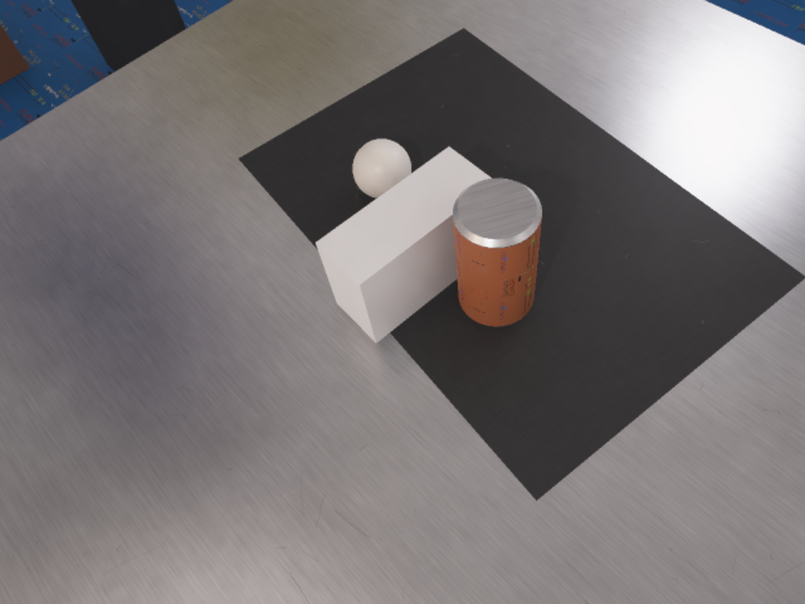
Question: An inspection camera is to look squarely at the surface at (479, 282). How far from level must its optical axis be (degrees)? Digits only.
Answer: 0

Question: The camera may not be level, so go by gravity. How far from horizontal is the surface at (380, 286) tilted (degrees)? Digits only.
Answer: 90

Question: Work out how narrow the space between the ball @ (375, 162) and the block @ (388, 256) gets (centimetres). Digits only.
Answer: 4

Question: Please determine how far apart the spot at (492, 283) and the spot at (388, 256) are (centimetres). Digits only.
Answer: 8

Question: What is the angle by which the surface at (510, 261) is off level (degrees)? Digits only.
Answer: 90

